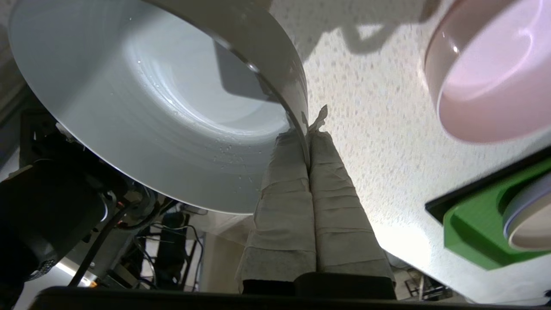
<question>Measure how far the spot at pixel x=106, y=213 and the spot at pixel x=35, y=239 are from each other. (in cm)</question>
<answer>6.6</answer>
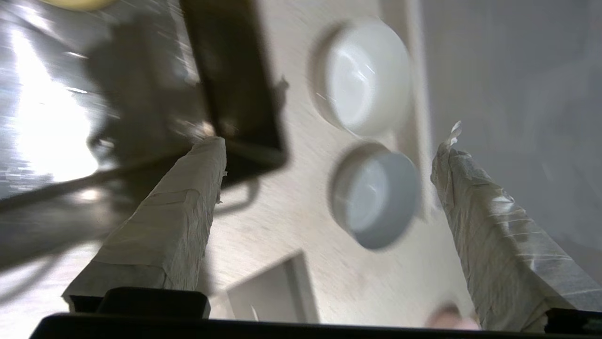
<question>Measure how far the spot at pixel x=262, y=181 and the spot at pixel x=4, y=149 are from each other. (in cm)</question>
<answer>32.0</answer>
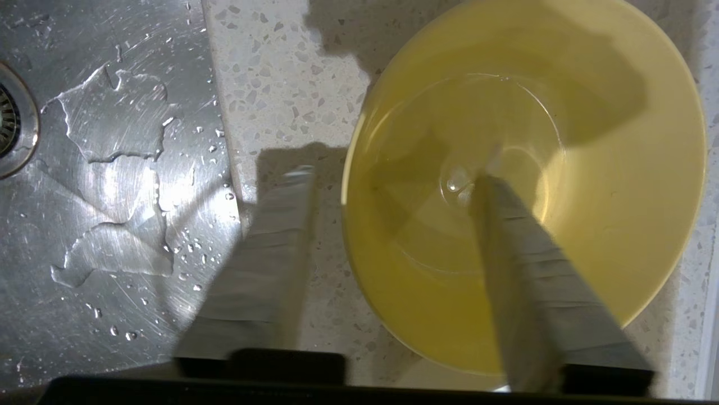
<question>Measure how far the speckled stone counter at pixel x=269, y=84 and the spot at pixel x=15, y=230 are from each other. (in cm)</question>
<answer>34.9</answer>
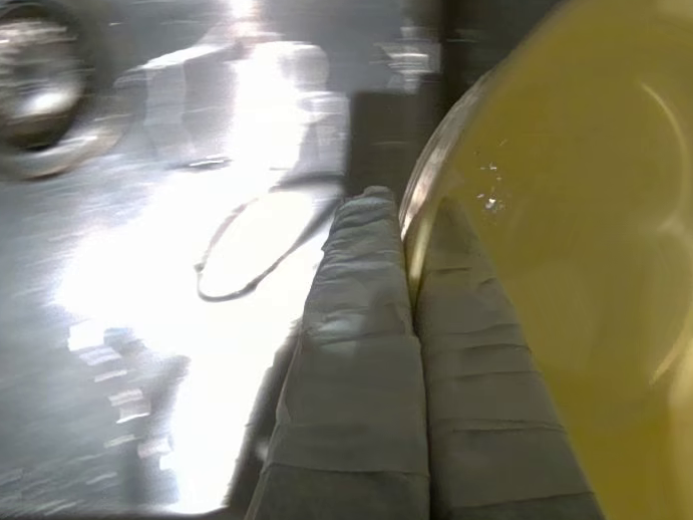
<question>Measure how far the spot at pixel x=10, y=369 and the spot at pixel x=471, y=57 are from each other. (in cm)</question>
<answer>32.3</answer>
